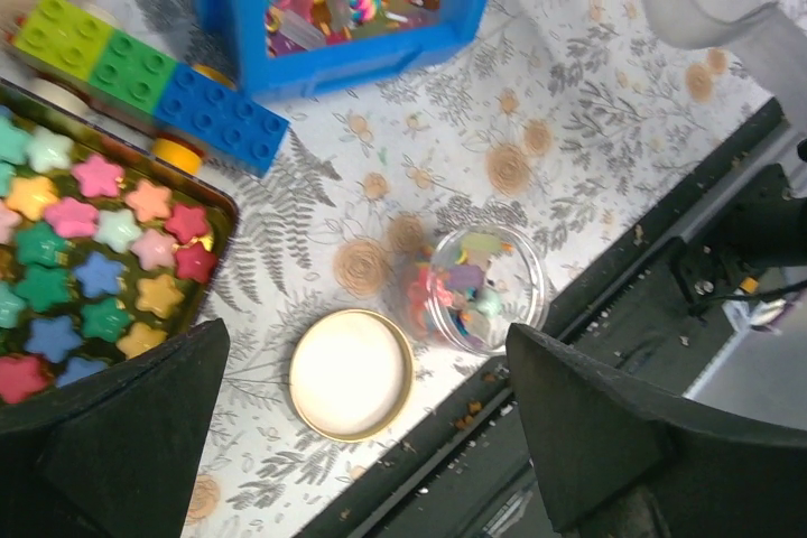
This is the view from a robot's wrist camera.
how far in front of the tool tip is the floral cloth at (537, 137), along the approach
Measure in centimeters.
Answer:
25.7 centimeters
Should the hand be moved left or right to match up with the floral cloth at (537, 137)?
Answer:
right
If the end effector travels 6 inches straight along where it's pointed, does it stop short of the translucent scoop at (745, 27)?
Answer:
yes
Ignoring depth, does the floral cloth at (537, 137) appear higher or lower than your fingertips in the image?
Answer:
higher
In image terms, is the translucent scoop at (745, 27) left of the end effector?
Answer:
no
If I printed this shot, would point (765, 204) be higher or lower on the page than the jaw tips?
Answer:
higher
